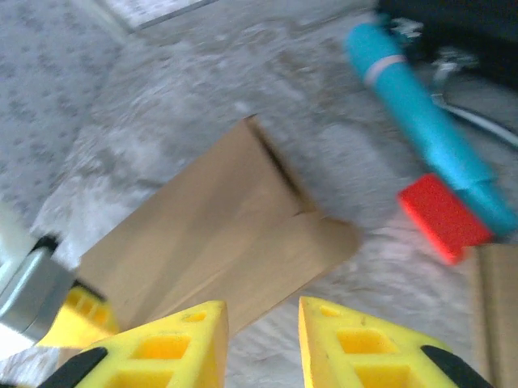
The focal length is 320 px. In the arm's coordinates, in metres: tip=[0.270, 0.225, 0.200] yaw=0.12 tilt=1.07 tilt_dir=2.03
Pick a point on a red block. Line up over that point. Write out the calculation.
Red block: at (441, 214)
Going straight down, the gripper lands at: (394, 350)
Error right in the image ~ 0.057 m
Error up in the image ~ 0.081 m
Image right, in the arm's axes = (cos(yaw), sin(yaw)) = (cos(0.12), sin(0.12)) = (0.993, 0.120)
Image up, in the arm's axes = (-sin(yaw), cos(yaw)) = (-0.120, 0.993)
Move = error right * image right + error up * image up = 0.057 * (0.993, 0.120) + 0.081 * (-0.120, 0.993) = (0.047, 0.087) m
Target = tip + move = (0.270, 0.225) + (0.047, 0.087) = (0.317, 0.312) m
Distance to move = sqrt(0.047**2 + 0.087**2) = 0.099 m
Lined up to begin with (within 0.02 m)? 0.099 >= 0.02, so no
